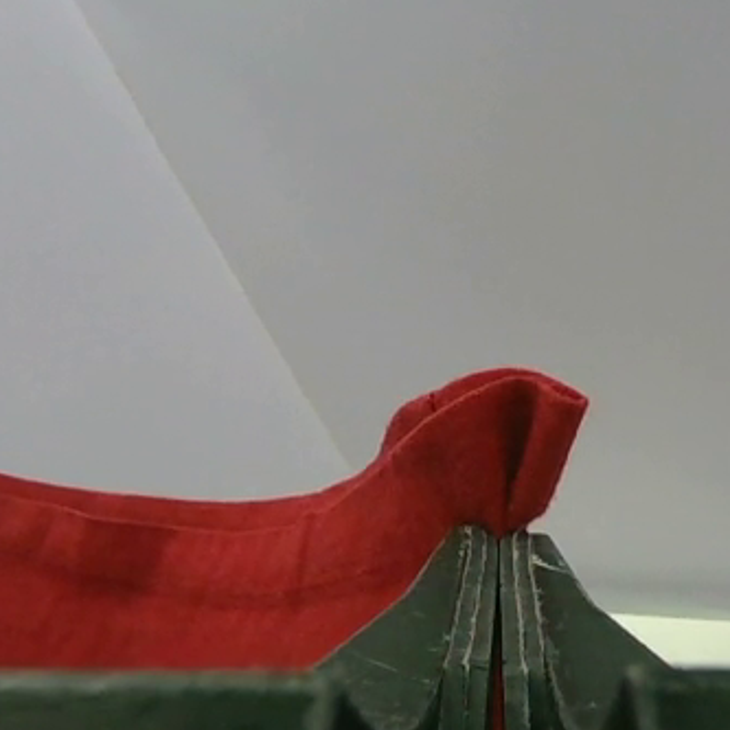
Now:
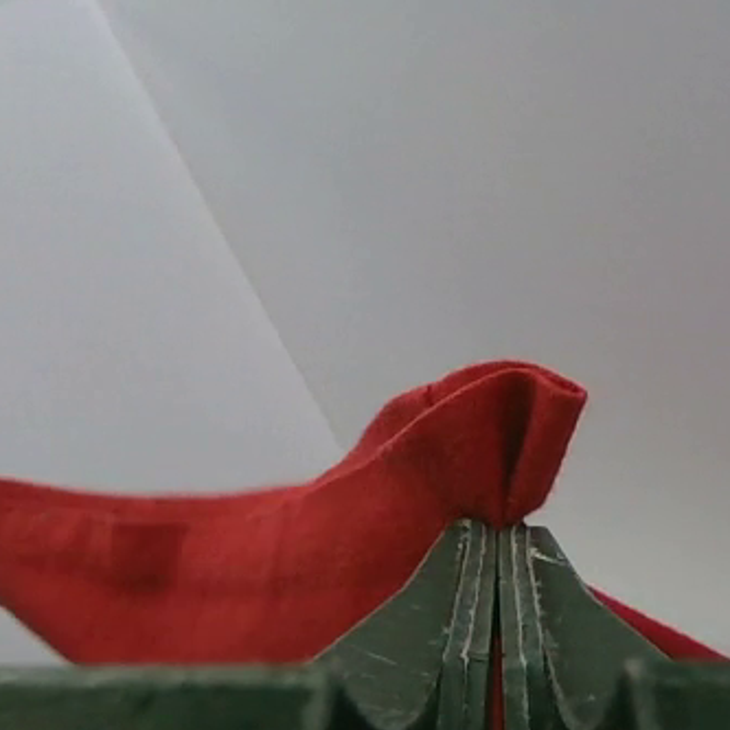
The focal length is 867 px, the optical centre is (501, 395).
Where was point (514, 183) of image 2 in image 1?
[481, 128]
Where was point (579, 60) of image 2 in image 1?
[548, 5]
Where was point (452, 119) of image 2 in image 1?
[419, 64]
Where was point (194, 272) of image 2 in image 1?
[154, 219]
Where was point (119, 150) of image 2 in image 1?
[71, 93]
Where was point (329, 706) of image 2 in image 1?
on the gripper
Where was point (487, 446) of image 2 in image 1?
moved
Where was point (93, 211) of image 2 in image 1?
[48, 158]
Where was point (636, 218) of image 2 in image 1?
[604, 164]
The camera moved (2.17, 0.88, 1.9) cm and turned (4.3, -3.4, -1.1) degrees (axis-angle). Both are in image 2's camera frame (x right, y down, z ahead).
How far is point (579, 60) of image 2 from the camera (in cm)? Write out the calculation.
In image 1: (548, 5)
Lens distortion: small
Without the rotation = (548, 5) rotated by (-4.3, 3.4, 1.1) degrees = (604, 80)
Disparity in x = 604 - 579 = 25 px
Pixels from centre = 604 - 501 = 103 px
Depth = (focal length · move right - pixels from centre · move ahead) / disparity = (867 · 2.17 - 103 · 1.9) / 25 = (1881.39 - 195.7) / 25 = 1685.69 / 25 = 67.4 cm
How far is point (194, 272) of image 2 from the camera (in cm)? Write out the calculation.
In image 1: (154, 219)
Lens distortion: small
Without the rotation = (154, 219) rotated by (-4.3, 3.4, 1.1) degrees = (219, 283)
Disparity in x = 219 - 194 = 25 px
Pixels from centre = 219 - 501 = -282 px
Depth = (focal length · move right - pixels from centre · move ahead) / disparity = (867 · 2.17 - (-282) · 1.9) / 25 = (1881.39 - (-535.8)) / 25 = 2417.19 / 25 = 96.7 cm
